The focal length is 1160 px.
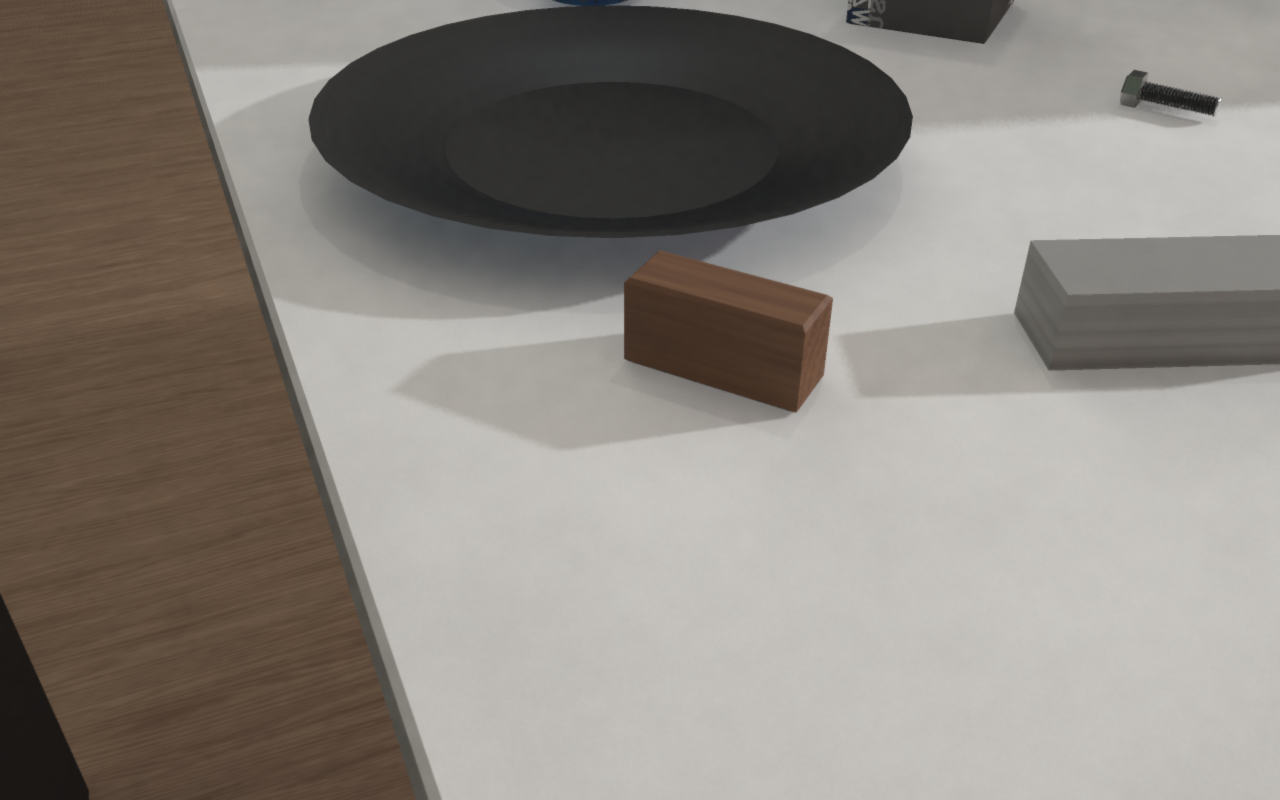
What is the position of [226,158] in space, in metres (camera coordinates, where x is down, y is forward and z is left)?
(-0.088, 0.421, 0.150)

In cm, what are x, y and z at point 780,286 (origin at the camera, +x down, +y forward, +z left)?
(-2.9, 29.7, -3.6)

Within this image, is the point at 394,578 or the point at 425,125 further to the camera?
the point at 425,125

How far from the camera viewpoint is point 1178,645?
0.769ft

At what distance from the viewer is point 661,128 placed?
1.428 ft

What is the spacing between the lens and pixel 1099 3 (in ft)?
1.886

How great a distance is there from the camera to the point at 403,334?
32.6 cm

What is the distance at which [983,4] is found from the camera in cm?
51.6

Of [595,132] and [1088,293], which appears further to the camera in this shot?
[595,132]

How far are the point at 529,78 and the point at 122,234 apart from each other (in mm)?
1772

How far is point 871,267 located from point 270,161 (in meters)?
0.219

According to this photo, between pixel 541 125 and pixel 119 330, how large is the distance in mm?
1527

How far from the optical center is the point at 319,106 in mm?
407

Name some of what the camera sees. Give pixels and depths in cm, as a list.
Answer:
- block (727, 329): 29.2 cm
- plate (610, 121): 44.0 cm

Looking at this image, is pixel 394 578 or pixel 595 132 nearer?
pixel 394 578

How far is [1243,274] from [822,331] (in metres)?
0.116

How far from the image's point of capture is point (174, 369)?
66.15 inches

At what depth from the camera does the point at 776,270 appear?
0.357 meters
